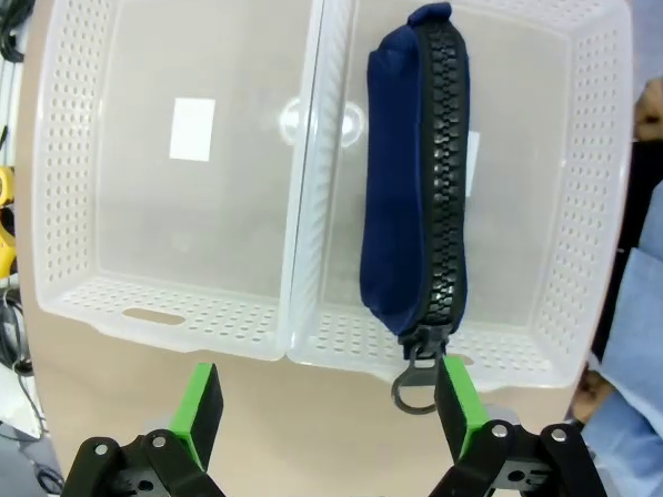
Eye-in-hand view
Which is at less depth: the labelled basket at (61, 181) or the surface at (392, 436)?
the labelled basket at (61, 181)
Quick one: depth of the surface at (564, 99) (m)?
0.27 m
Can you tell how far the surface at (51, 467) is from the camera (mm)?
1522 mm
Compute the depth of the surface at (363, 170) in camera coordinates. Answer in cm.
30 cm
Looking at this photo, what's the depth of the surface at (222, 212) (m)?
0.32 m
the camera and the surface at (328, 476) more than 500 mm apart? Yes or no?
no
